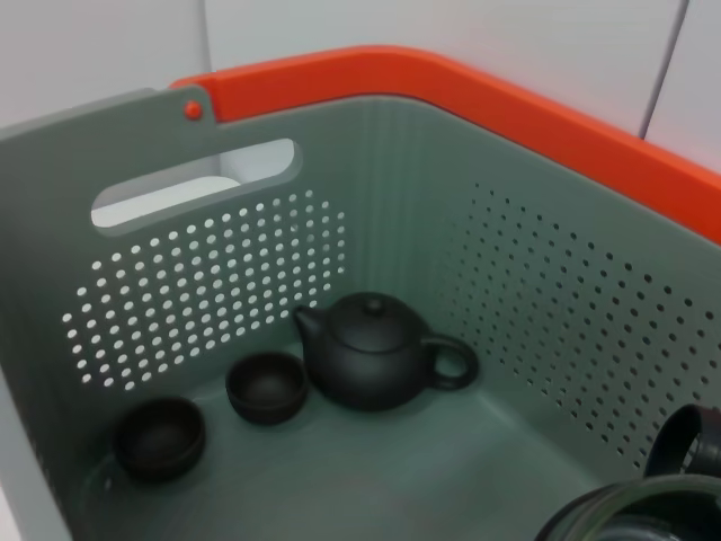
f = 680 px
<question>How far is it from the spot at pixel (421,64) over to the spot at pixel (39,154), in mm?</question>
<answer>The actual distance between the spot at pixel (421,64) and the spot at pixel (39,154) is close to 195 mm.</answer>
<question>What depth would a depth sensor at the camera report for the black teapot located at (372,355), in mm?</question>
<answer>The camera depth at the black teapot located at (372,355) is 400 mm.</answer>
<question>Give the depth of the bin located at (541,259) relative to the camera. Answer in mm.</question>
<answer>The bin located at (541,259) appears at a camera distance of 356 mm.</answer>
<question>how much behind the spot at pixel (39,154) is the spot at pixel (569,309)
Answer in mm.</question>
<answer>The depth of the spot at pixel (569,309) minus the depth of the spot at pixel (39,154) comes out to 61 mm.</answer>
